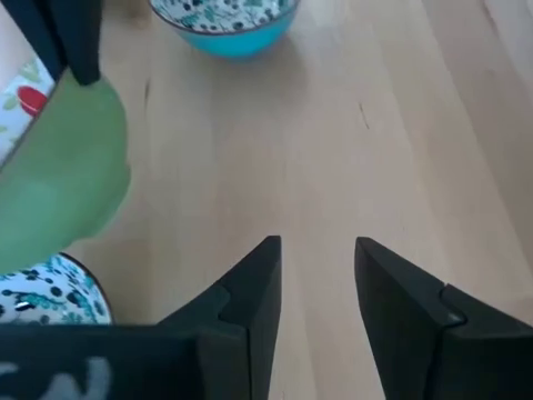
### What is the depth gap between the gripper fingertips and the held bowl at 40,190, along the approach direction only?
About 22 millimetres.

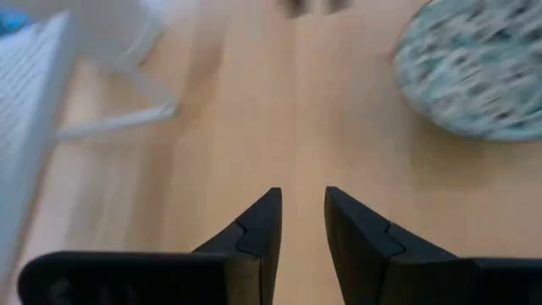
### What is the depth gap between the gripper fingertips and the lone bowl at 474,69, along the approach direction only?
About 125 millimetres.

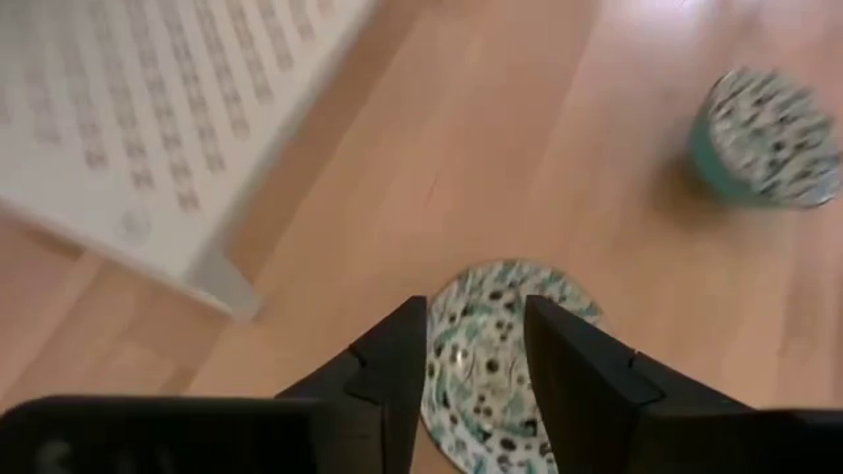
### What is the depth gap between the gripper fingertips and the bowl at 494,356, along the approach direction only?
About 116 millimetres.

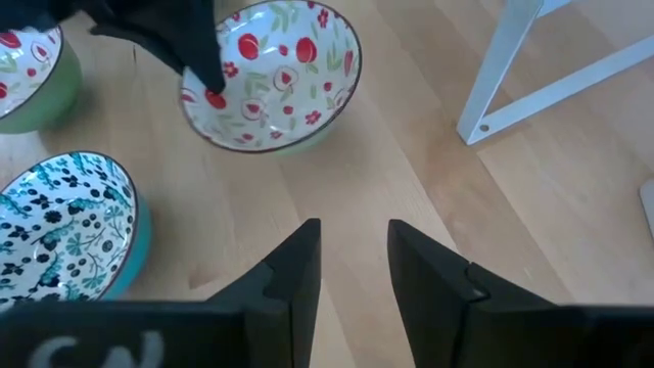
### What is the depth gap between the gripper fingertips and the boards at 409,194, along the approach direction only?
About 130 millimetres.

